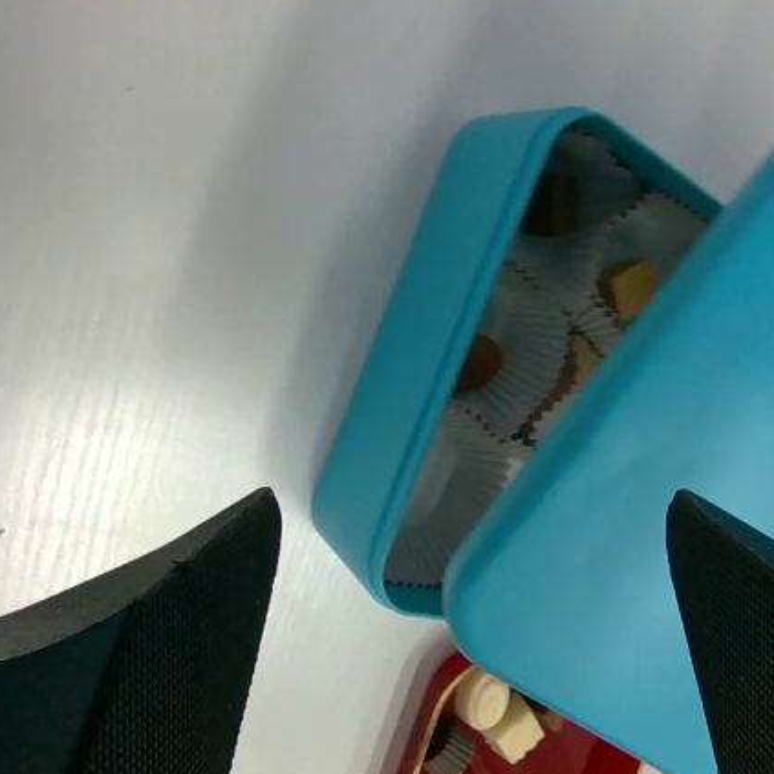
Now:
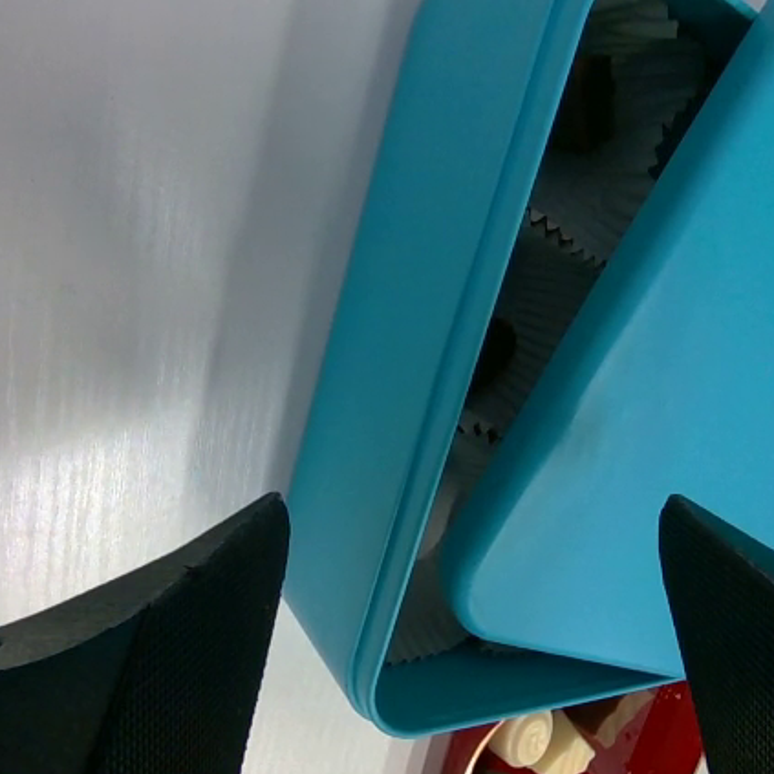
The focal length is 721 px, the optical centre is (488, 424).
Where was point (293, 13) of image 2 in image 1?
[381, 132]
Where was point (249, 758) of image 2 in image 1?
[270, 661]
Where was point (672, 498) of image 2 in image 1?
on the gripper
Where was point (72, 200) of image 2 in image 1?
[235, 225]
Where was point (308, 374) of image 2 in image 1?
[357, 362]
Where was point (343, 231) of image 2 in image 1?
[393, 269]
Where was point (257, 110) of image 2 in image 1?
[351, 186]
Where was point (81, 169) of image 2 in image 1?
[244, 207]
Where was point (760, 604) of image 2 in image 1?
on the gripper
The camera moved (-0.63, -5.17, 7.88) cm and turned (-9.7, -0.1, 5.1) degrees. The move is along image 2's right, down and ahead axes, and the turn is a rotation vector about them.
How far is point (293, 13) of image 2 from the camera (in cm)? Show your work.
In image 1: (381, 132)
Lens distortion: small
Without the rotation = (381, 132) rotated by (9.7, 0.1, -5.1) degrees = (339, -10)
Shift in x = 339 − 293 = 46 px
Pixels from centre = 339 − 488 = -149 px
Depth = (focal length × move right − pixels from centre × move ahead) ÷ shift = (721 × (-0.63) − (-149) × 7.88) ÷ 46 = (-454.23 − (-1174.12)) ÷ 46 = 719.89 ÷ 46 = 15.6 cm
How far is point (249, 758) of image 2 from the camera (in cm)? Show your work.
In image 1: (270, 661)
Lens distortion: small
Without the rotation = (270, 661) rotated by (9.7, 0.1, -5.1) degrees = (296, 549)
Shift in y = 549 − 758 = -209 px
Pixels from centre = 549 − 424 = 125 px
Depth = (focal length × move down − pixels from centre × move ahead) ÷ shift = (721 × (-5.17) − 125 × 7.88) ÷ (-209) = (-3727.57 − 985) ÷ (-209) = -4712.57 ÷ (-209) = 22.5 cm
